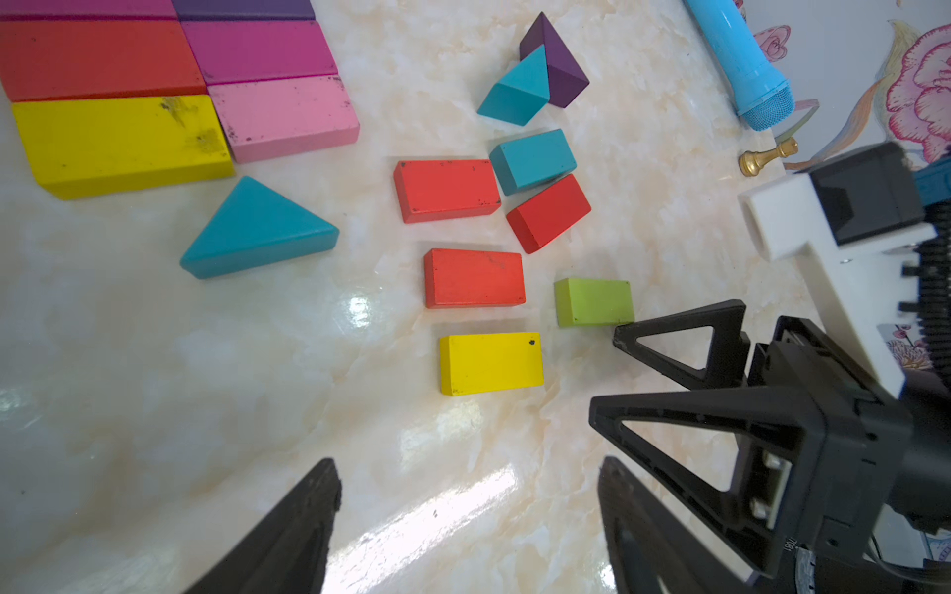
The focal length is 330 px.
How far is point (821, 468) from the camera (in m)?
0.107
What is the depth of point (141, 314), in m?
0.135
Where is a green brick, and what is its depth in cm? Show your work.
Pixel: (589, 302)
Endpoints: (593, 279), (595, 324)
Apparent size = √((595 − 593)² + (324 − 279)²) = 45 px
Real size ≈ 2.9 cm
Depth = focal length × real size / apparent size = 330 × 2.9 / 45 = 21.3 cm
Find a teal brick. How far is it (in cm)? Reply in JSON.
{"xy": [533, 159], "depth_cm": 22.5}
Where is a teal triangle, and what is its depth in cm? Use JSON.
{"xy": [262, 229], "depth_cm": 13.3}
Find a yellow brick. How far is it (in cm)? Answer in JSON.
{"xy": [100, 147], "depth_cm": 12.7}
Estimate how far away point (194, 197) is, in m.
0.150
